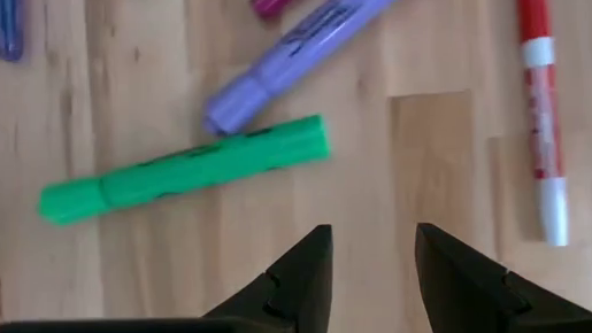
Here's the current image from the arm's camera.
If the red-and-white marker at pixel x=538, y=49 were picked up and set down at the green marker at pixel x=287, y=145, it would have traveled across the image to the left.
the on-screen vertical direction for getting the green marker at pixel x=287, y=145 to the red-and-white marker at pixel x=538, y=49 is up
